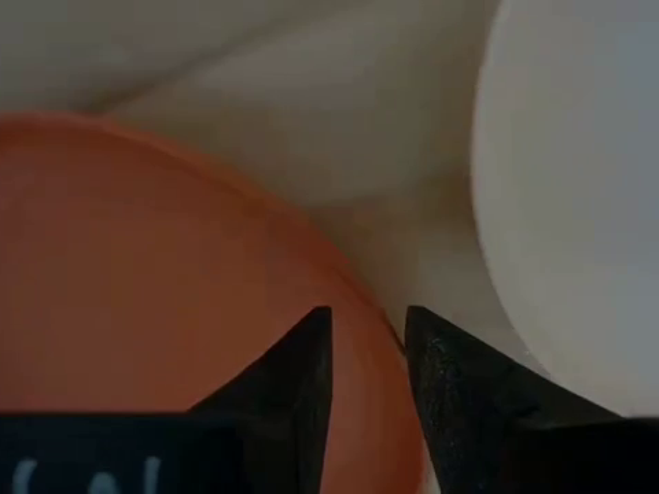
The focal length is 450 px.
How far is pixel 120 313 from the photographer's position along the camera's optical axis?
0.14m

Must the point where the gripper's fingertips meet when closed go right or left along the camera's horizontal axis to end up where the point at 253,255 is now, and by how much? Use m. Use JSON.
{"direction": "left", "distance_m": 0.034}

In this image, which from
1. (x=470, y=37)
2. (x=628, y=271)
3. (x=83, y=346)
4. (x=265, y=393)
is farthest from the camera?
(x=83, y=346)

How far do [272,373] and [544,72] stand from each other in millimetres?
94

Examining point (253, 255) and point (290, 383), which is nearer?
point (290, 383)

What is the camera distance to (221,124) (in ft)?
0.41

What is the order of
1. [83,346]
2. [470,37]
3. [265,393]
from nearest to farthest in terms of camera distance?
[265,393] → [470,37] → [83,346]

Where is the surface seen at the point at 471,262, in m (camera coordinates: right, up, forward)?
(0.042, -0.005, 0.132)

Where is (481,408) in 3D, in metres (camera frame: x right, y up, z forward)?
(0.022, -0.023, 0.064)

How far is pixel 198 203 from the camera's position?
127 mm

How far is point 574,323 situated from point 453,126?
7.3 centimetres

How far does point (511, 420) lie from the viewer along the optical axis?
2.24 inches

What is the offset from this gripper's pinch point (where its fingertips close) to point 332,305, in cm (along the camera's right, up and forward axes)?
(-1.0, 0.2, 2.6)

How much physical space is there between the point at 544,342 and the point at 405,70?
9.5 cm

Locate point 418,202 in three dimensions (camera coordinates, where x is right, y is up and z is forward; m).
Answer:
(0.025, 0.013, 0.125)

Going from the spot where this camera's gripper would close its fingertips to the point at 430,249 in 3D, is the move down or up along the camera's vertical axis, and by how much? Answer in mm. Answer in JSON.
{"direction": "up", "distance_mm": 19}

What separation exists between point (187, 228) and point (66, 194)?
36mm

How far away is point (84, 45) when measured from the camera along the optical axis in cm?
11.9

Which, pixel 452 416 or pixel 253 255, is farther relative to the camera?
pixel 253 255

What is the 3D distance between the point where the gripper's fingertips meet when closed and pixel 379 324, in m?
0.03

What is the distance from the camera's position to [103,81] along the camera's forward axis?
12.3 centimetres

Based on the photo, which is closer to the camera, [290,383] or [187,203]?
[290,383]

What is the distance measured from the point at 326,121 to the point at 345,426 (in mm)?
98

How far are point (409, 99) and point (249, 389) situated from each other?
0.270 feet

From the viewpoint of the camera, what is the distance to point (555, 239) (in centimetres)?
12.4

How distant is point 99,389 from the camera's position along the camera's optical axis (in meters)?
0.16

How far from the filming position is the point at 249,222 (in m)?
0.13
